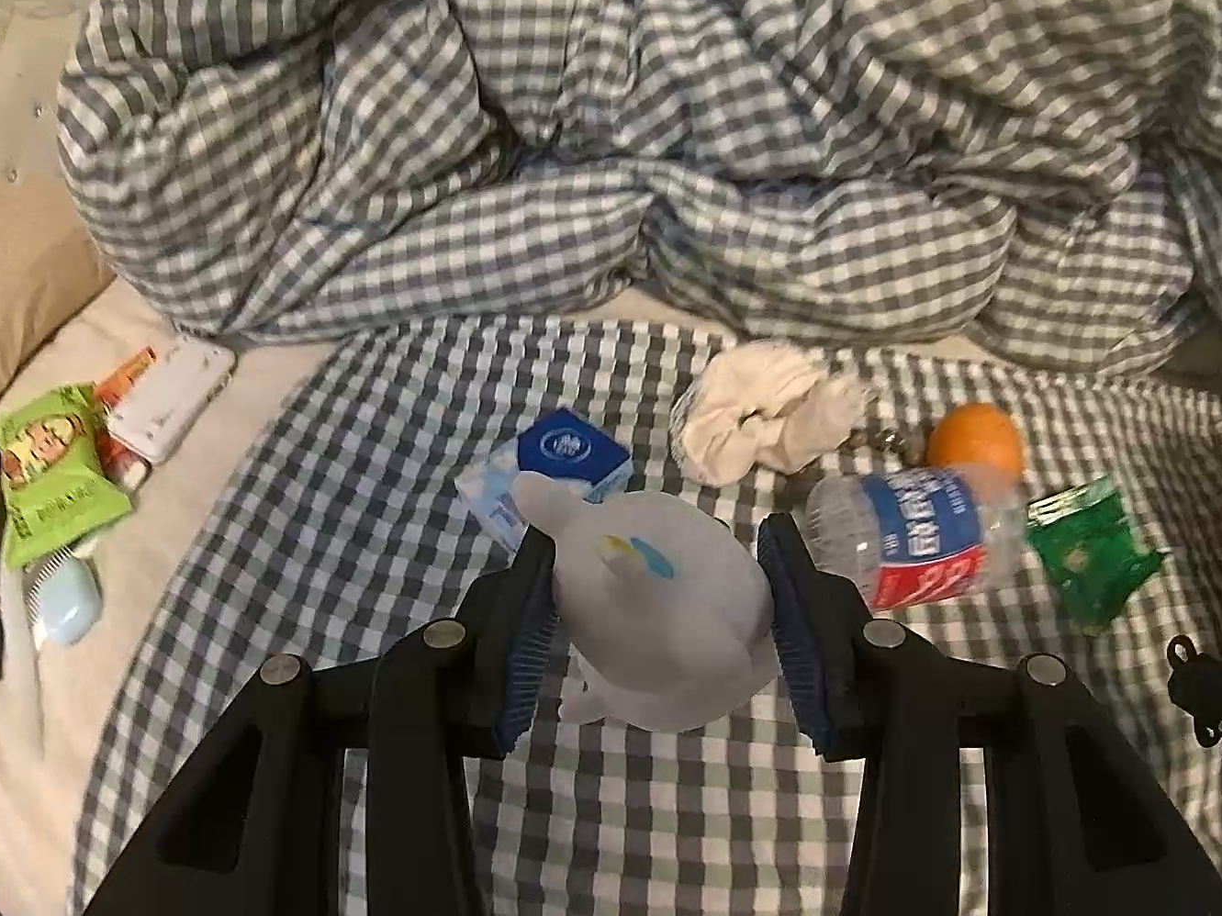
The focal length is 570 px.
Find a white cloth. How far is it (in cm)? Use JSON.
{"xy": [766, 404], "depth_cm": 27.5}
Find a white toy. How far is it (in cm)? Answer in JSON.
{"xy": [664, 603], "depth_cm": 9.4}
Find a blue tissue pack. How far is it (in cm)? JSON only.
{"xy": [562, 445], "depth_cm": 27.3}
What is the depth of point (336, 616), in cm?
20.8
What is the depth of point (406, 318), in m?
0.338
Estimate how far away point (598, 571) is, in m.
0.100
